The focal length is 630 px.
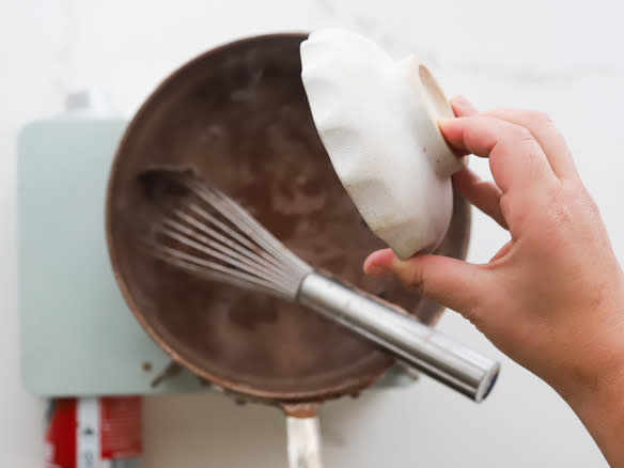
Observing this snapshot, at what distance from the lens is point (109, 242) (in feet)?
1.60

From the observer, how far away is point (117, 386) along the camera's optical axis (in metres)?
0.55

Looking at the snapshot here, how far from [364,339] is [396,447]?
20 centimetres

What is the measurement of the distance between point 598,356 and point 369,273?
14 centimetres

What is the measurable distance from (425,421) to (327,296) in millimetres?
227

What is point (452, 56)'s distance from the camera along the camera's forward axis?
67cm

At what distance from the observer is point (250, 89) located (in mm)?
567

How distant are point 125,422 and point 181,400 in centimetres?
7

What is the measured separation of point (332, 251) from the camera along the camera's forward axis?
575mm

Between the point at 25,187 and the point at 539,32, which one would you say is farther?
the point at 539,32

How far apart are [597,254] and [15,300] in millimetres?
538

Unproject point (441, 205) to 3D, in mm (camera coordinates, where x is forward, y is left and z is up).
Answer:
(387, -79, 17)

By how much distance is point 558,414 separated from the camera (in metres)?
0.64

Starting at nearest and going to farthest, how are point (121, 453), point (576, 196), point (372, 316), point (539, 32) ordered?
point (576, 196)
point (372, 316)
point (121, 453)
point (539, 32)

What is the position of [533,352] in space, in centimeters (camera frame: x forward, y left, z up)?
(35, -12, -7)

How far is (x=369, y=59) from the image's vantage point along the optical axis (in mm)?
361

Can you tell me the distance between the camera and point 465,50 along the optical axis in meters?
0.67

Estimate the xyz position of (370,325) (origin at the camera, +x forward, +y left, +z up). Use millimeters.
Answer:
(464, -43, -67)

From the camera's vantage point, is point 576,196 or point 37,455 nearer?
point 576,196

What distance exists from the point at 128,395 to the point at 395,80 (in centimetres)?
38

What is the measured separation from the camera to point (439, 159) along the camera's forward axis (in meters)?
0.38

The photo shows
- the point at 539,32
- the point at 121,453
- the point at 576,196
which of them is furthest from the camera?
the point at 539,32
